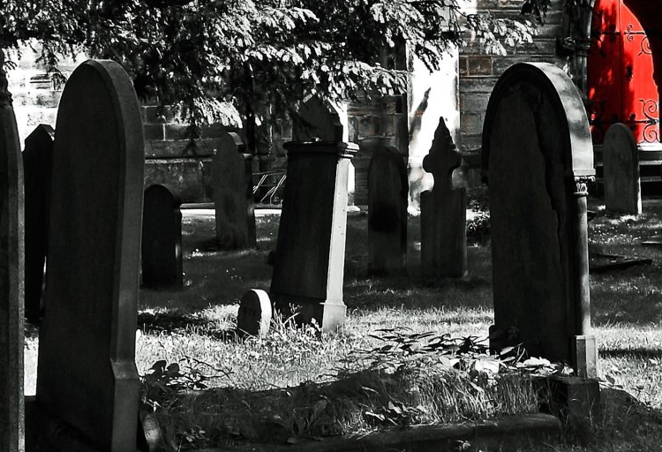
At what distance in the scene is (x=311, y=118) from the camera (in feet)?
35.5

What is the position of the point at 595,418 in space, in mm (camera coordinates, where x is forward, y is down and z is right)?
(5212, 852, 1173)

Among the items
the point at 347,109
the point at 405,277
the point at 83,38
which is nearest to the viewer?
the point at 83,38

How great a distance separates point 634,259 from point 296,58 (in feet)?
16.7

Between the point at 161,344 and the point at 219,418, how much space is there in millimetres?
2926

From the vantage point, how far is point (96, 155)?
183 inches

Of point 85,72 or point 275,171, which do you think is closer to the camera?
point 85,72

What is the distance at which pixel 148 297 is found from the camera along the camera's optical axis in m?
9.85

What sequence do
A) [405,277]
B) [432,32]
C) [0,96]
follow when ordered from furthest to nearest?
[405,277], [432,32], [0,96]

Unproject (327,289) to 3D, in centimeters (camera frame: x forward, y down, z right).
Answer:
(807, 43, -2)

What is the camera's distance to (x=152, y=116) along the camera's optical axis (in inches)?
769

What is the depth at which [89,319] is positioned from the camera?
468cm

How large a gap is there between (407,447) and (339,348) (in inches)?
103

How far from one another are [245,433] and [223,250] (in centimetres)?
844

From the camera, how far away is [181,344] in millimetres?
7638

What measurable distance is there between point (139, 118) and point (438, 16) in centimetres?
491

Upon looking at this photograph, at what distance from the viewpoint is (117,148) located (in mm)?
4483

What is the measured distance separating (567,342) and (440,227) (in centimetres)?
505

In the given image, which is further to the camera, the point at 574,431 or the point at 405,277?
the point at 405,277

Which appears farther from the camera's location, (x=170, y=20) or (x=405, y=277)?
(x=405, y=277)

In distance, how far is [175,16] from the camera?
7851 millimetres

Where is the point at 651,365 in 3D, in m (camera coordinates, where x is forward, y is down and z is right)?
(6.83, 0.81, 1.87)

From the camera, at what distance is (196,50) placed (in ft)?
25.8
